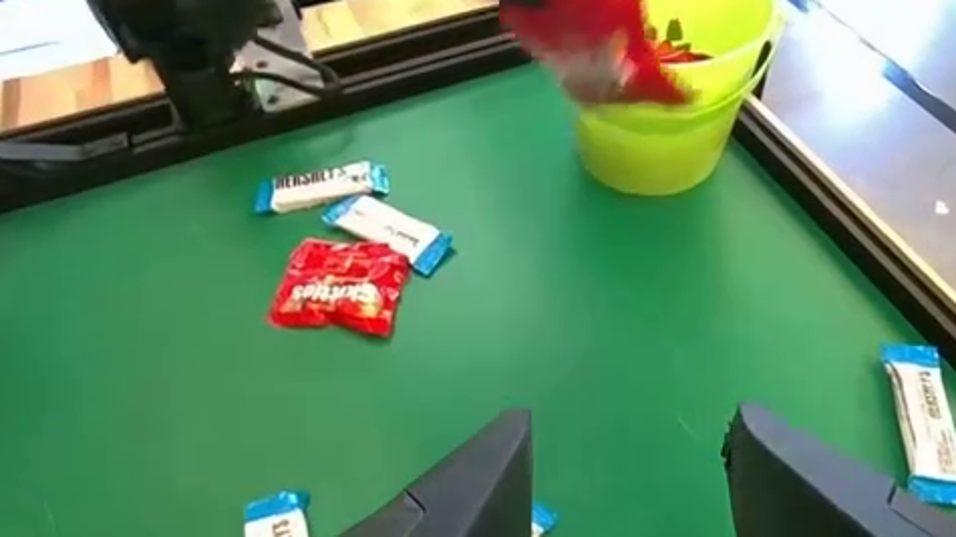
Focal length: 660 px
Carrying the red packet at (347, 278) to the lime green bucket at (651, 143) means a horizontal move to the right in the frame.
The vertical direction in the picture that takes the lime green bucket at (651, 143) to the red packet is down.
